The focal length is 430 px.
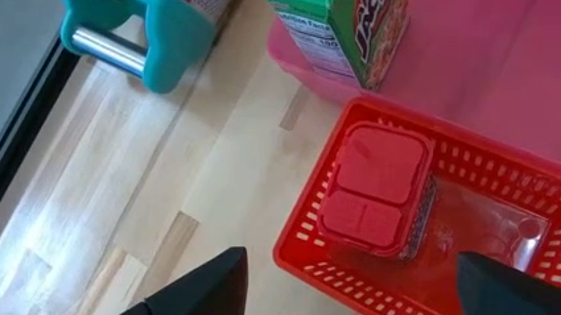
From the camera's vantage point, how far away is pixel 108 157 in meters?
0.39

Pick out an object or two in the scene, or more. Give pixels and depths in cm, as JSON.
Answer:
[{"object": "red-lidded jar", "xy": [371, 195], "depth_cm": 21.2}, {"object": "red basket", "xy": [324, 261], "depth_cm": 27.4}]

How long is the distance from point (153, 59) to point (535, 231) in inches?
11.34

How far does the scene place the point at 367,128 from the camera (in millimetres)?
223

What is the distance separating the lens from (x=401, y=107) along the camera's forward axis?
239 mm

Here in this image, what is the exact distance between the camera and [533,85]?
0.28 meters

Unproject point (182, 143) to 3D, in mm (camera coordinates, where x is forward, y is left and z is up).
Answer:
(368, 81, 11)

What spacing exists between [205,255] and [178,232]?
0.03 metres

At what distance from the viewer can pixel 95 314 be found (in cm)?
35.4

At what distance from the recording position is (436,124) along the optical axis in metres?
0.23

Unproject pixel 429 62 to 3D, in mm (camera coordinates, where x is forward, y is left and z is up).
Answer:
(309, -109, 69)

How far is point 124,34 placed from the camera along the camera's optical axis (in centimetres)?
42.0

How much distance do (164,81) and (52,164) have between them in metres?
0.16

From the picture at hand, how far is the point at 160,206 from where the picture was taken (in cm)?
35.9

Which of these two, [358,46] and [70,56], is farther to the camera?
[70,56]

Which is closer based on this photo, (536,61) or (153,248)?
(536,61)

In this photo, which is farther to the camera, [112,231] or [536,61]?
[112,231]

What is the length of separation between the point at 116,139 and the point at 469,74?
0.977ft
